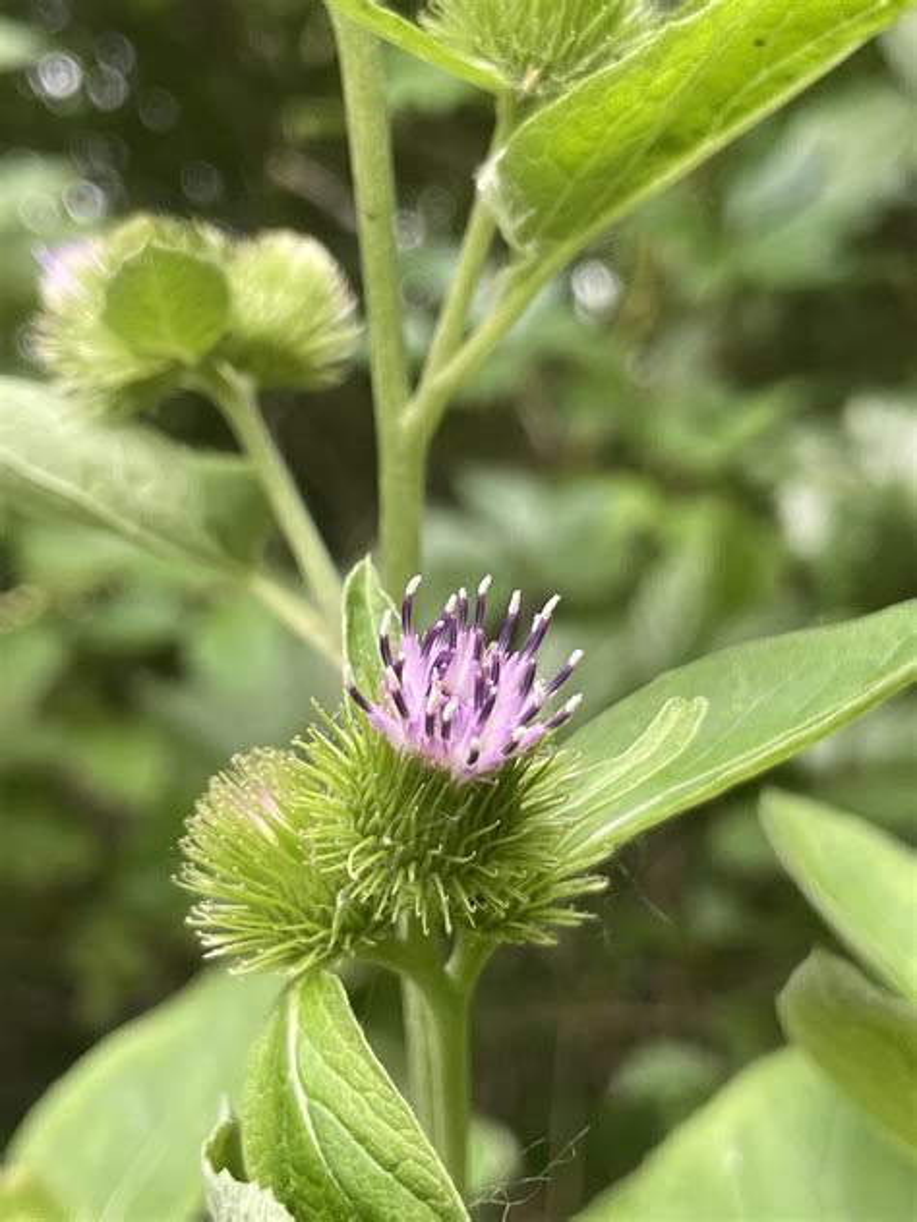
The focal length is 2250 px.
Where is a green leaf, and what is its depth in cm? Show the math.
Pixel: (366, 623)
Edges: (364, 557), (370, 697)
Span in pixels = √((370 - 364)² + (697 - 557)²) = 140 px
Actual span ≈ 1.3 cm
Distance = focal length · actual span / span in pixels = 2250 · 1.3 / 140 = 20.9 cm
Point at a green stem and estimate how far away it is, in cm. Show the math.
Pixel: (382, 294)
Edges: (354, 24), (405, 581)
Span in pixels = √((405 - 354)² + (581 - 24)²) = 559 px
Actual span ≈ 5.5 cm
Distance = focal length · actual span / span in pixels = 2250 · 5.5 / 559 = 22.1 cm
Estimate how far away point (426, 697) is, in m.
0.19
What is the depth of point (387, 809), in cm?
19.4
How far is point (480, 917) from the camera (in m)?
0.19
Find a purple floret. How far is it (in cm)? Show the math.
Pixel: (465, 687)
Edges: (347, 681), (579, 697)
Span in pixels = √((579 - 347)² + (697 - 681)²) = 233 px
Actual span ≈ 2.0 cm
Distance = focal length · actual span / span in pixels = 2250 · 2.0 / 233 = 19.3 cm
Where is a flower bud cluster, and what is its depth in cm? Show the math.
Pixel: (194, 300)
Edges: (39, 320), (353, 308)
Span in pixels = √((353 - 39)² + (320 - 308)²) = 314 px
Actual span ≈ 3.6 cm
Distance = focal length · actual span / span in pixels = 2250 · 3.6 / 314 = 25.8 cm
